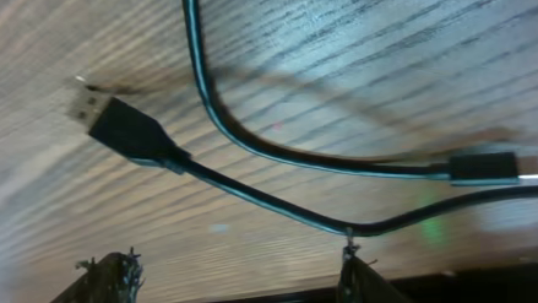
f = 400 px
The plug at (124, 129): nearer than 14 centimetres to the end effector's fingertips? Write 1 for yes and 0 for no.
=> 1
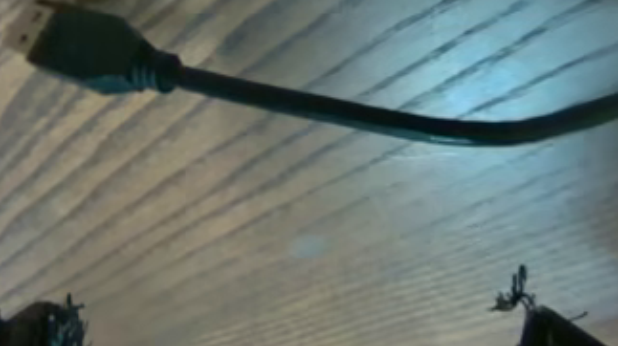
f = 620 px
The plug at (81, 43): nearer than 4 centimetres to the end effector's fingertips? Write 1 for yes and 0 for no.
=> 0
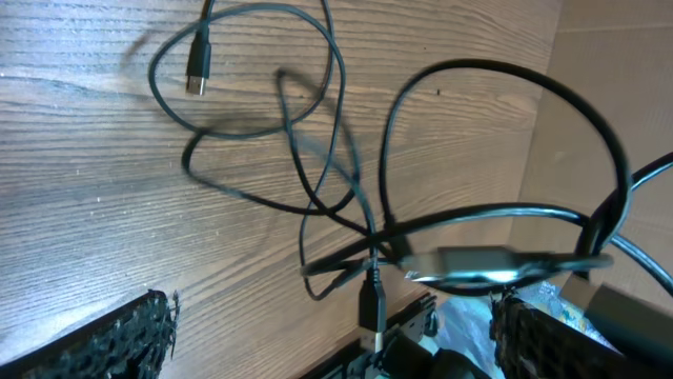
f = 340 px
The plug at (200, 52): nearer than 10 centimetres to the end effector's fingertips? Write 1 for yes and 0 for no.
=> 0
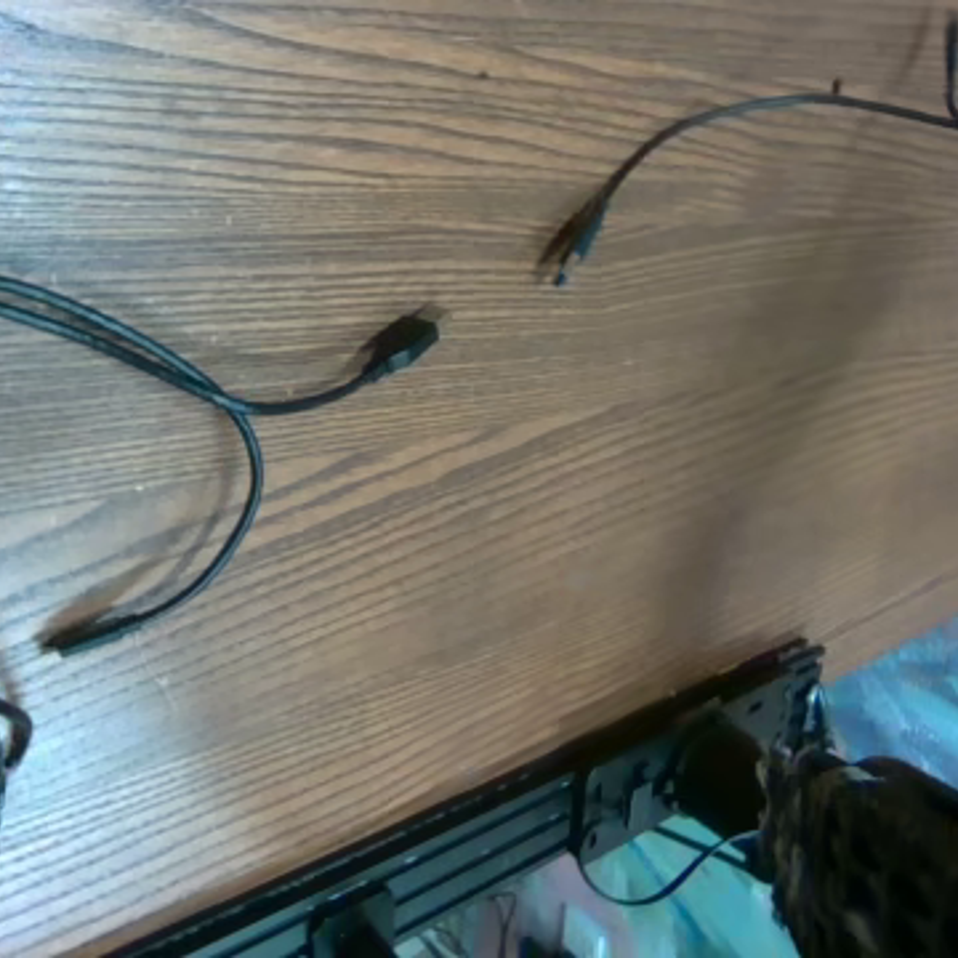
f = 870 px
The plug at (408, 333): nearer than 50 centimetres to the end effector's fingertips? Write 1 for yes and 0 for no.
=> 1
